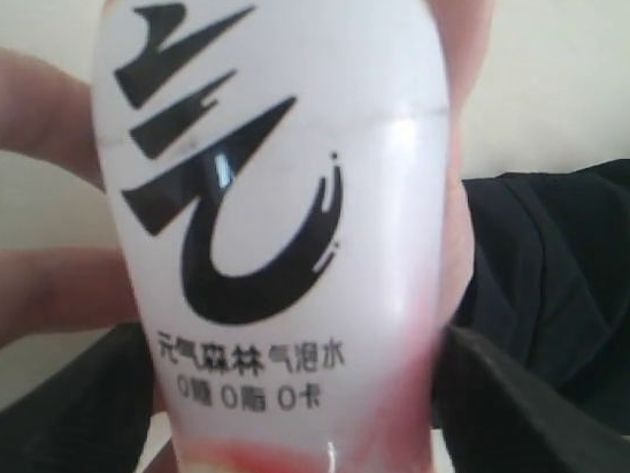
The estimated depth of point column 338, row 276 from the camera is 8.5 cm.
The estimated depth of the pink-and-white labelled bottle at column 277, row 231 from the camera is 8.1 cm.
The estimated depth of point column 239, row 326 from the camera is 8.6 cm.
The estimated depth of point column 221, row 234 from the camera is 8.2 cm.
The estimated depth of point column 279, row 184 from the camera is 7.9 cm.
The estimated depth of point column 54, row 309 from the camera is 11.5 cm.
